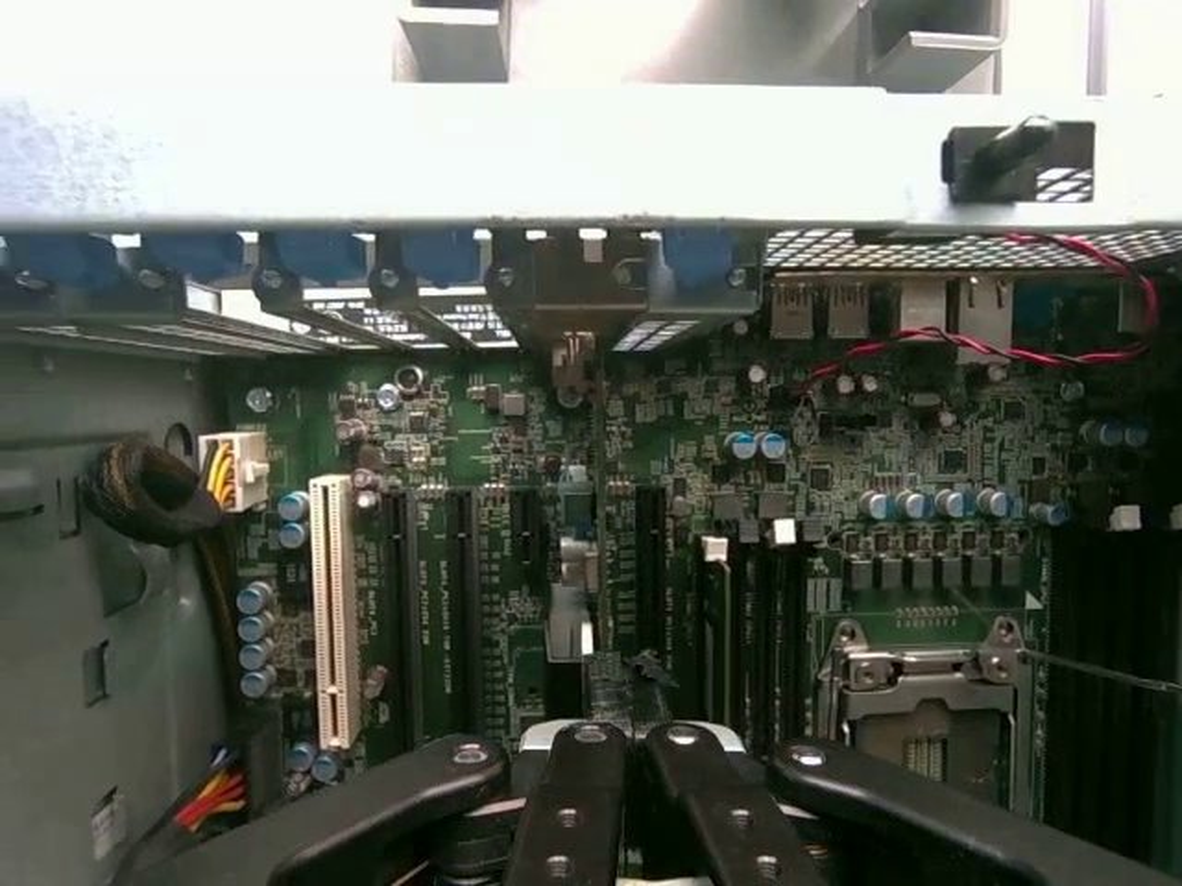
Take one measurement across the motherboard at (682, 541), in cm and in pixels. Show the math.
Actual size ≈ 27.3 cm
Endpoints: (236, 530), (1047, 550)
Apparent size = sqrt((1047 - 236)^2 + (550 - 530)^2) = 811 px
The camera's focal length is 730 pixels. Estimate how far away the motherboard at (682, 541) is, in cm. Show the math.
Depth = focal length * actual size / apparent size = 730 * 27.3 / 811 = 24.6 cm
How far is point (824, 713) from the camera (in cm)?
24.6
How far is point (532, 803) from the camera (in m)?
0.09
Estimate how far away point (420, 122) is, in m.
0.09
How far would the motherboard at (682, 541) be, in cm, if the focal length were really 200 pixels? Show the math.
Depth = focal length * actual size / apparent size = 200 * 27.3 / 811 = 6.7 cm
